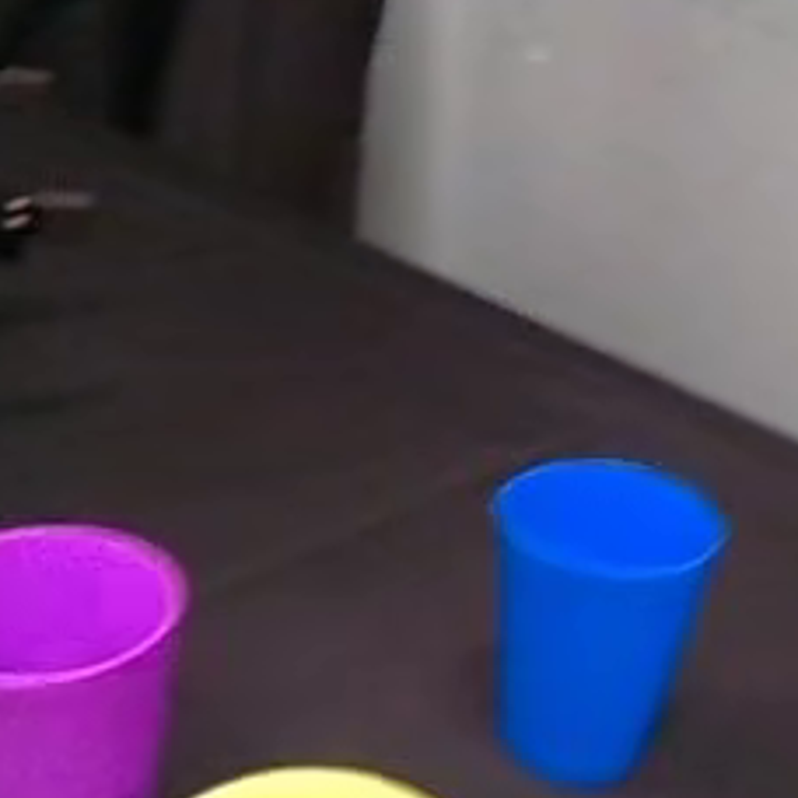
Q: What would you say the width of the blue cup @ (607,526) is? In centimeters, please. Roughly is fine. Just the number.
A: 5
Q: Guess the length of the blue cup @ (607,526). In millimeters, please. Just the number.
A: 93
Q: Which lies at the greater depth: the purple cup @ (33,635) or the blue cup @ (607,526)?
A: blue cup
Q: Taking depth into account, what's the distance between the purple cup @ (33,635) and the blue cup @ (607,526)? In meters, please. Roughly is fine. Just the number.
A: 0.17
